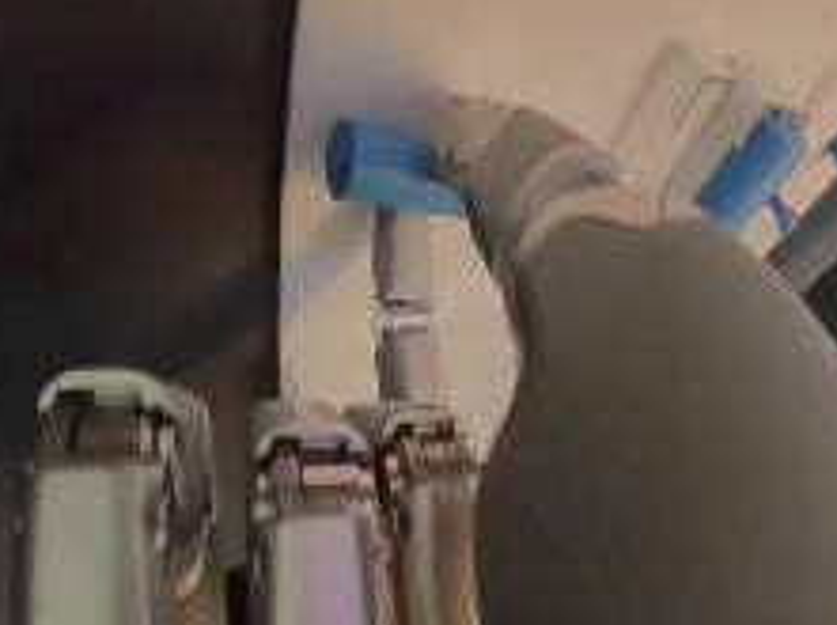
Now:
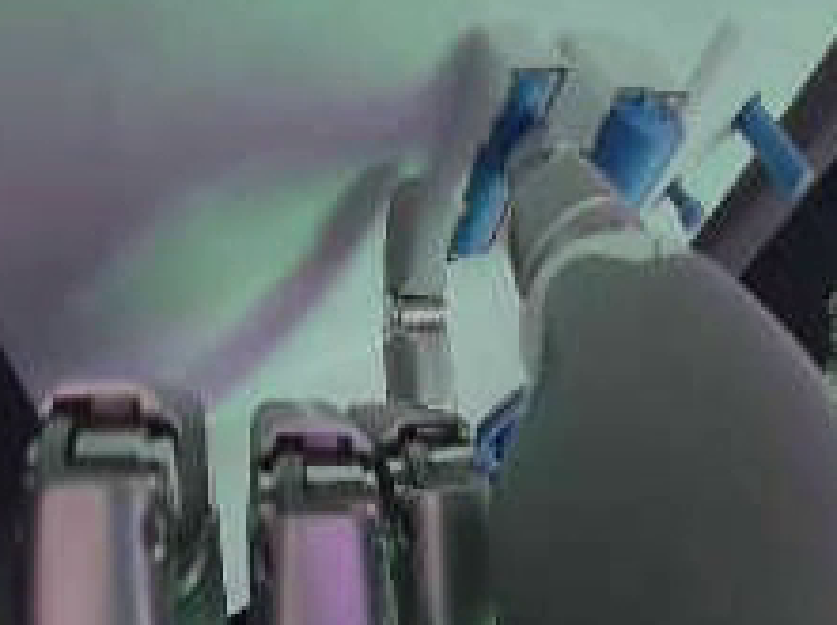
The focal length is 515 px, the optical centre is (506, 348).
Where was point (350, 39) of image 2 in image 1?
[597, 26]
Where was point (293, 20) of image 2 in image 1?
[568, 2]
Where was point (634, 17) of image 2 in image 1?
[772, 46]
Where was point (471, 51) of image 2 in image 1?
[666, 53]
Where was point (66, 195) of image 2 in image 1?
[375, 89]
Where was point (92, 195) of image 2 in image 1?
[394, 95]
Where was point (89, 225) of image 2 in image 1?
[380, 120]
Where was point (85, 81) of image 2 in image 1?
[423, 2]
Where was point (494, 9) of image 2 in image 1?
[688, 25]
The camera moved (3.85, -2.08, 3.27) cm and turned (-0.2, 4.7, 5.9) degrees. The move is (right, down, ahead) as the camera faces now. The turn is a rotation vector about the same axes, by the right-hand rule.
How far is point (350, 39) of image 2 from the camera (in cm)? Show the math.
Same point in image 1: (597, 26)
Lens distortion: too large to triangulate
Depth by eye ~ 9.5 cm
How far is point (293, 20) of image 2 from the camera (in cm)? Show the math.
Same point in image 1: (568, 2)
Lens distortion: too large to triangulate
Depth by eye ~ 8.4 cm
